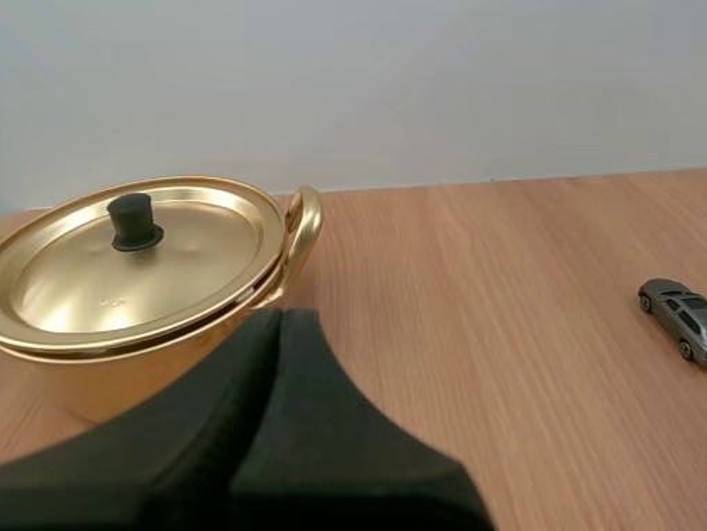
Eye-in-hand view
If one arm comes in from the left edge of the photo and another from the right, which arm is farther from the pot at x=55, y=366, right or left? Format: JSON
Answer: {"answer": "right"}
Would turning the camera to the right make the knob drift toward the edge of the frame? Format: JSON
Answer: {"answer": "yes"}
